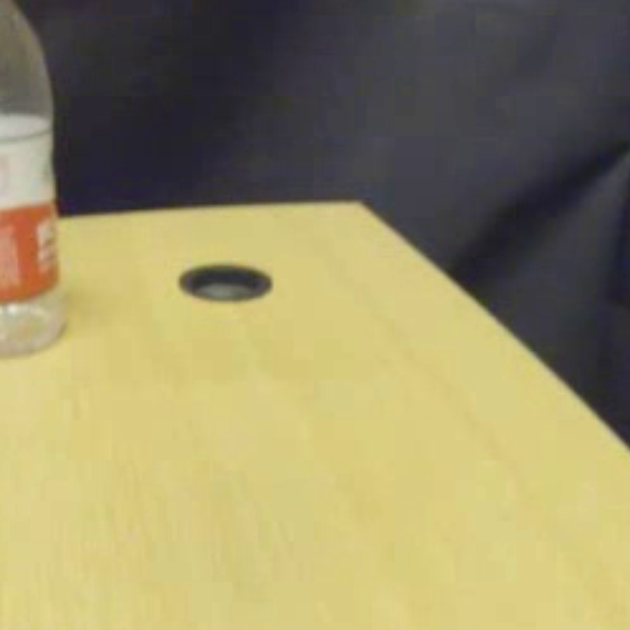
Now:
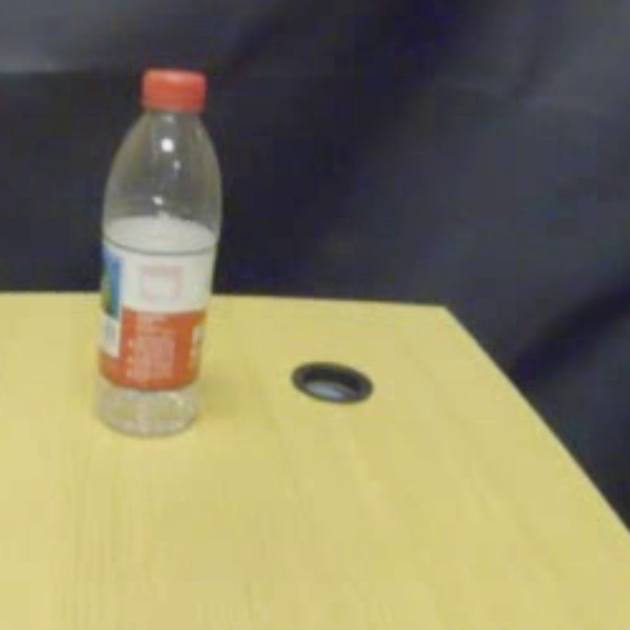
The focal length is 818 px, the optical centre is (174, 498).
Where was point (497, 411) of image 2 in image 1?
[423, 298]
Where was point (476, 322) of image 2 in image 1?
[398, 216]
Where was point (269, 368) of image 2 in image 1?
[152, 275]
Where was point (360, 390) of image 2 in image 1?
[257, 288]
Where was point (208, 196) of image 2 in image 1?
[33, 83]
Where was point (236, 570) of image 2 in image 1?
[102, 488]
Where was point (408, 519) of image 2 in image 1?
[316, 415]
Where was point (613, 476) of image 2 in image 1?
[576, 387]
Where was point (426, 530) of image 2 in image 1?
[339, 424]
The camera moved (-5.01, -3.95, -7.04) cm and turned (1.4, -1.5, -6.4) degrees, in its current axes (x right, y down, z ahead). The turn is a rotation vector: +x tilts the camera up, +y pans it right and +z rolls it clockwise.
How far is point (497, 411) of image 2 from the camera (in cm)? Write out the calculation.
In image 1: (423, 298)
Lens distortion: too large to triangulate
Estimated depth ~ 52.9 cm
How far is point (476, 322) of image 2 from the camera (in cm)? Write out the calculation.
In image 1: (398, 216)
Lens distortion: too large to triangulate
Estimated depth ~ 81.8 cm
